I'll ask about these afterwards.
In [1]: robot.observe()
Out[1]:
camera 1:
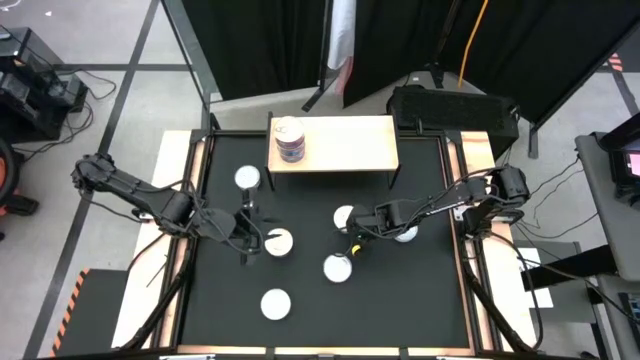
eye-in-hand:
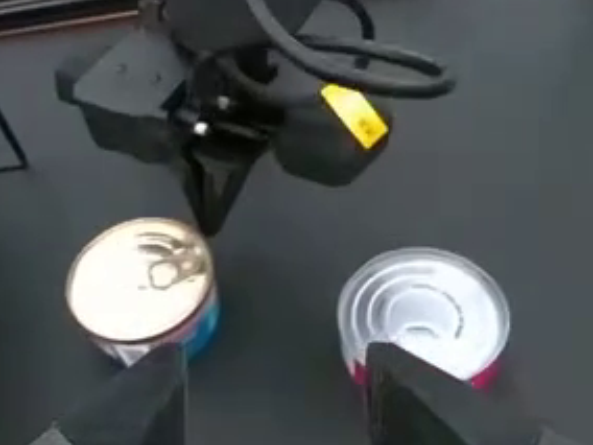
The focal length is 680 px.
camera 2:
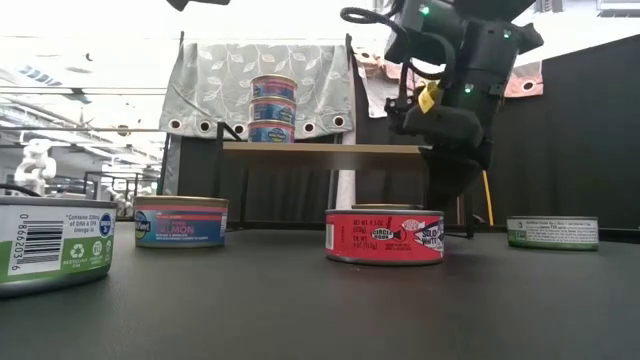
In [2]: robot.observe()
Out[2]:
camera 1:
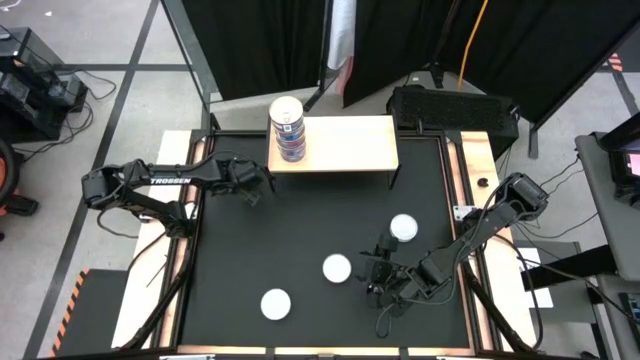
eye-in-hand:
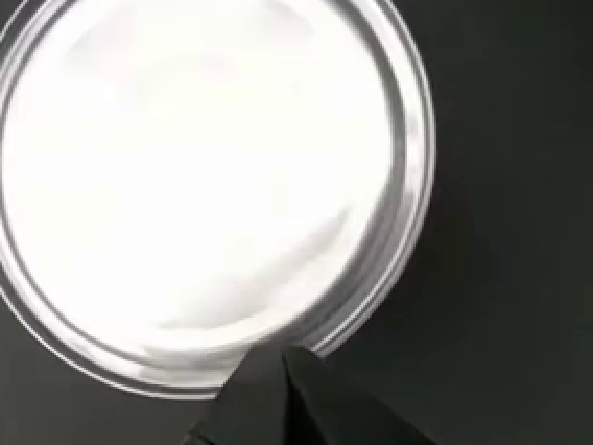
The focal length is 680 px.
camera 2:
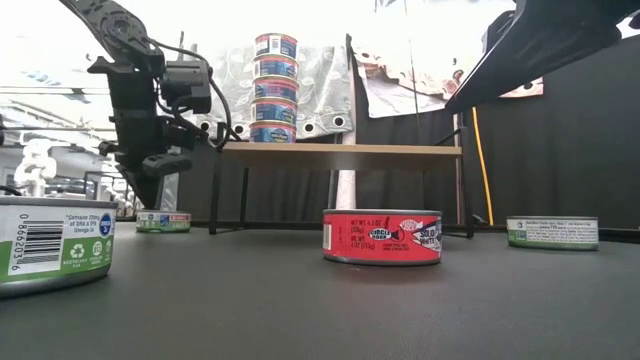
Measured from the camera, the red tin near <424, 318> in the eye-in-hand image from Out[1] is 372 millimetres away.
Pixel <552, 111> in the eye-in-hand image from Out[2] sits 143 millimetres from the camera.
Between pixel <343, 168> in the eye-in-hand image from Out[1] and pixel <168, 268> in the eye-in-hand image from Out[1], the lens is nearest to pixel <343, 168> in the eye-in-hand image from Out[1].
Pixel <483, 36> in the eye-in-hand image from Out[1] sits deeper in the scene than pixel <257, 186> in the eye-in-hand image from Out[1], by 89 millimetres.
